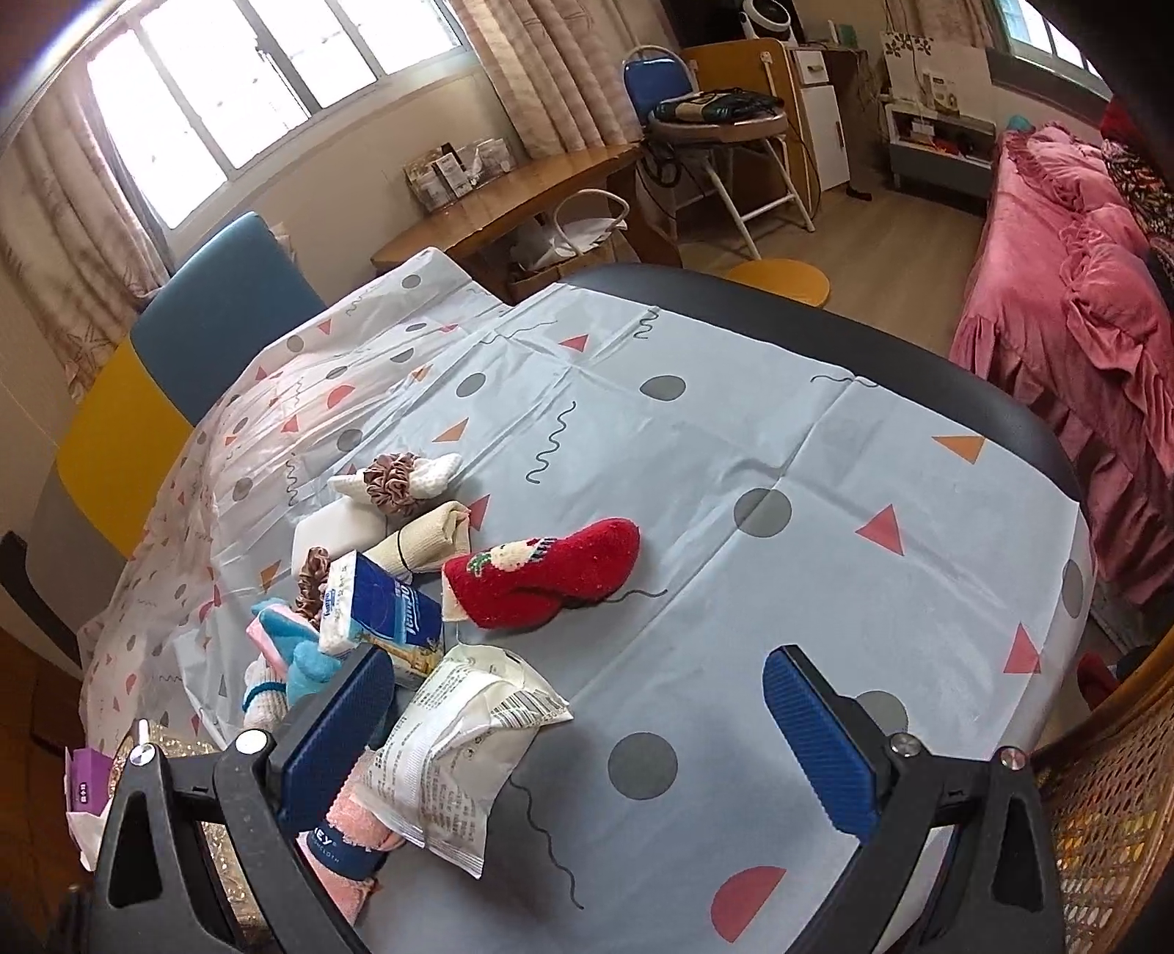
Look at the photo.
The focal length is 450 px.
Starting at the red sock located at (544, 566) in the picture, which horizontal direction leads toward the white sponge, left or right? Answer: left
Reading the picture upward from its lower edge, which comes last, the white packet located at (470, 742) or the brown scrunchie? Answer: the brown scrunchie
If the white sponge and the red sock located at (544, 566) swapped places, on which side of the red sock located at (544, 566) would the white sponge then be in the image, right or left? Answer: right
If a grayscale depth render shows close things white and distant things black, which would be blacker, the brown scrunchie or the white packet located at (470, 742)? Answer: the brown scrunchie
